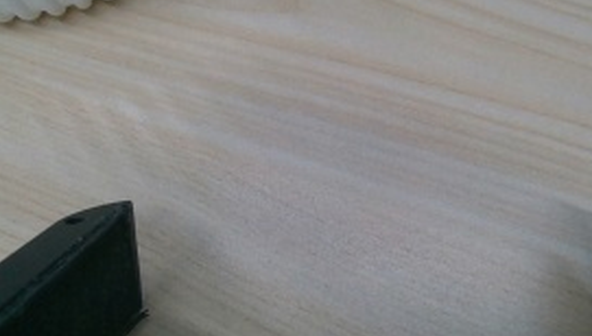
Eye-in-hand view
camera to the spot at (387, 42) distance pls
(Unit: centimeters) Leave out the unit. 13.2
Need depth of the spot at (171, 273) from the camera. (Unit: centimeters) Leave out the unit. 10.6
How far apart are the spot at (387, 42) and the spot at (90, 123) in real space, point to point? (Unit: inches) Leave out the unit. 3.2
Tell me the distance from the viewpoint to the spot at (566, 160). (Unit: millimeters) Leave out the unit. 110
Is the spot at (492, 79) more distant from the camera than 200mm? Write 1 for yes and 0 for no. 0
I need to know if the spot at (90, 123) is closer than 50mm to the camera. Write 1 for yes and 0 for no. 0
